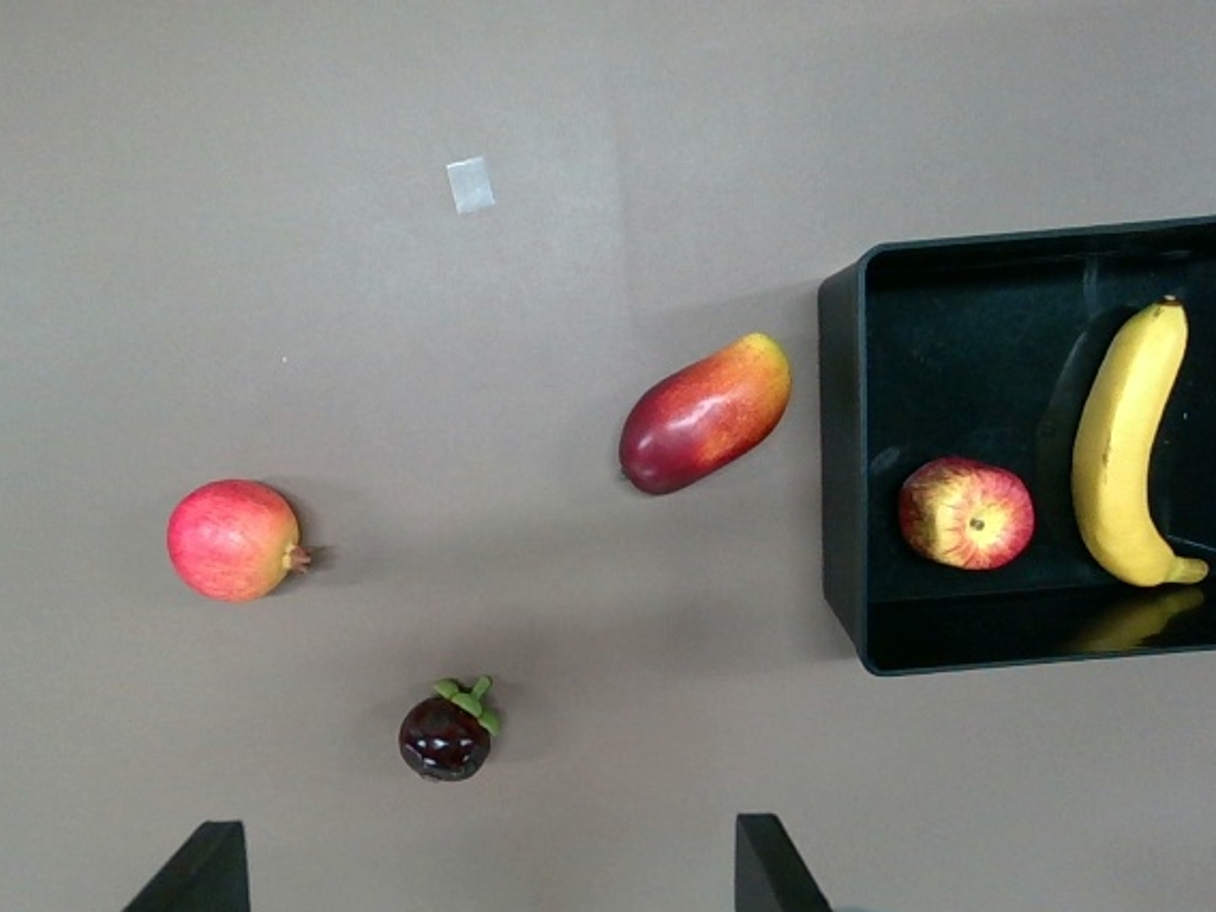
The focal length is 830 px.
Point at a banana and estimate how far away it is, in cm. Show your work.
Pixel: (1125, 442)
Edges: (1123, 325), (1143, 585)
Apparent size = sqrt((1143 - 1123)**2 + (585 - 325)**2) = 261 px
Real size ~ 16.8 cm
Distance = focal length * real size / apparent size = 830 * 16.8 / 261 = 53.4 cm
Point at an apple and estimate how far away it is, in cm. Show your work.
Pixel: (968, 514)
Edges: (955, 568), (976, 463)
Apparent size = sqrt((976 - 955)**2 + (568 - 463)**2) = 107 px
Real size ~ 6.5 cm
Distance = focal length * real size / apparent size = 830 * 6.5 / 107 = 50.4 cm
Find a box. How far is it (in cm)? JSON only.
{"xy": [842, 474], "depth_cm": 50.1}
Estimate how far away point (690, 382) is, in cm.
49.2
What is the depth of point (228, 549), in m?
0.49
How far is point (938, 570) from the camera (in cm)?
56.6
